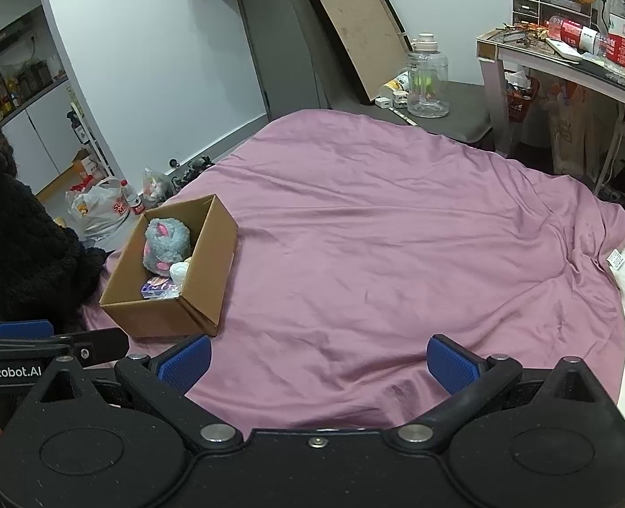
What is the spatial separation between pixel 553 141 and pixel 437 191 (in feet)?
1.708

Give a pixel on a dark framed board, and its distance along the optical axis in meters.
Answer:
[362, 32], 0.857 meters

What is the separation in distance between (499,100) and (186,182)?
1.242 meters

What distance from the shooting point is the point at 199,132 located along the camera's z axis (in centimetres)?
156.7

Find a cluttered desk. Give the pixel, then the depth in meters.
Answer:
[579, 70], 0.361 meters

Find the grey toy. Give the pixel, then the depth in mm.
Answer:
(166, 246), 463 mm

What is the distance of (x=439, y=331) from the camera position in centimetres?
35.7

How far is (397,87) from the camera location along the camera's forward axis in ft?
2.797

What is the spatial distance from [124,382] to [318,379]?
0.958ft

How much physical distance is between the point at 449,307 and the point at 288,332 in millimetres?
195

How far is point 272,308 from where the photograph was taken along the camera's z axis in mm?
424

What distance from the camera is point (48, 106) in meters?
1.663

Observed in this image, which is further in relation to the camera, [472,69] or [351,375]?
[472,69]

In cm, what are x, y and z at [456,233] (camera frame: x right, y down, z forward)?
(20.6, -3.0, 45.1)

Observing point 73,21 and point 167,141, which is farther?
point 167,141

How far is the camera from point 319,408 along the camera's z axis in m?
0.313

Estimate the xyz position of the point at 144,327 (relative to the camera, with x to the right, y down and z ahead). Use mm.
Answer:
(-225, 97, 402)

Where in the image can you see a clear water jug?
(428,81)

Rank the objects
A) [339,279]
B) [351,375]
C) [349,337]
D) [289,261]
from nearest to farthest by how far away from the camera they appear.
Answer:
[351,375]
[349,337]
[339,279]
[289,261]

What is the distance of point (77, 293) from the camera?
48.0 centimetres

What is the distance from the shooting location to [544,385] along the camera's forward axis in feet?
0.218

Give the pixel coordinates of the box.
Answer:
(173, 314)
